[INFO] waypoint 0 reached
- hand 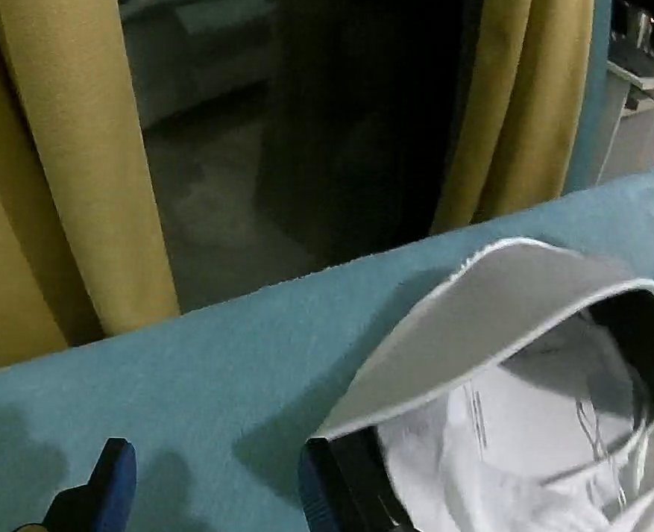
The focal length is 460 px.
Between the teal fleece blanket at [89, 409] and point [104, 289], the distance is 7.2 cm.
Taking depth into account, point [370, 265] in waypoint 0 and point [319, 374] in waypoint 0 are 8.6 cm apart.
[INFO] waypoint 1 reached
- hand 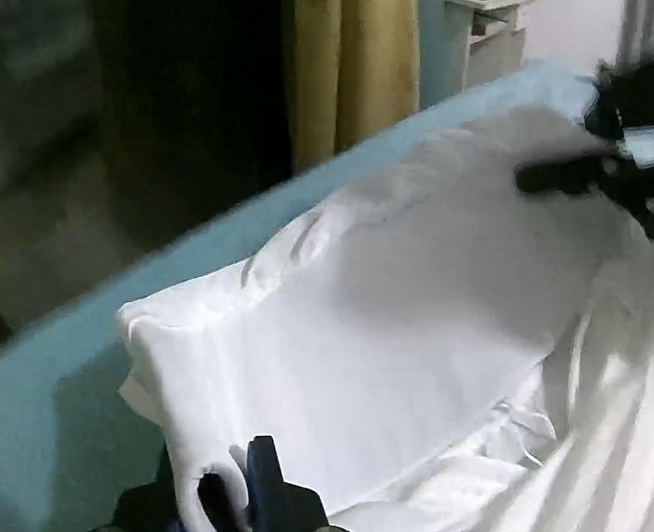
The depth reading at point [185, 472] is 8.5 cm.
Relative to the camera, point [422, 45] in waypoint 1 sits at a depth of 86.5 cm.
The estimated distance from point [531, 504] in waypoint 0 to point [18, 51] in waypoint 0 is 28.8 cm.
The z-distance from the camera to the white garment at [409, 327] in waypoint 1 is 18.1 cm.
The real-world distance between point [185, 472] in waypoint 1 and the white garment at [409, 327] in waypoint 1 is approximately 11.6 cm.
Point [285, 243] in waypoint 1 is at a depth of 17.7 cm.
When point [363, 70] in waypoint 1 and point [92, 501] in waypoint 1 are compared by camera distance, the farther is point [363, 70] in waypoint 1.
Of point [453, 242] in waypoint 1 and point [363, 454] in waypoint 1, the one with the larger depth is point [453, 242] in waypoint 1.
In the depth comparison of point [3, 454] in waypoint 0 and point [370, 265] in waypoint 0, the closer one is point [3, 454] in waypoint 0.
